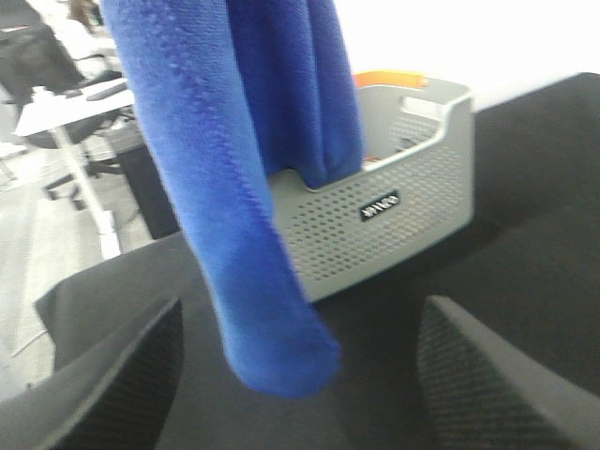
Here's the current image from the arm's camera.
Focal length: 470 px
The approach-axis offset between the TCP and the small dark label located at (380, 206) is thirty-six centimetres.
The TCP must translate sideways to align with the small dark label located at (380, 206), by nine centimetres to the right.
